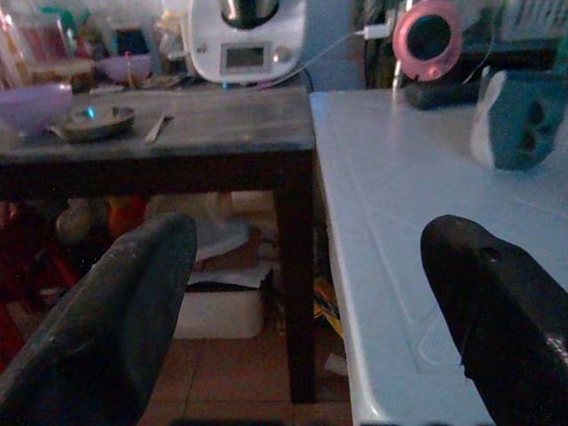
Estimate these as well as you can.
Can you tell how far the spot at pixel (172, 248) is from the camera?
8.4 cm.
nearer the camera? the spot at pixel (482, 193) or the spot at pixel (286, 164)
The spot at pixel (482, 193).
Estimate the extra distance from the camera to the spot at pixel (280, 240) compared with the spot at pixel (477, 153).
20.4 cm.
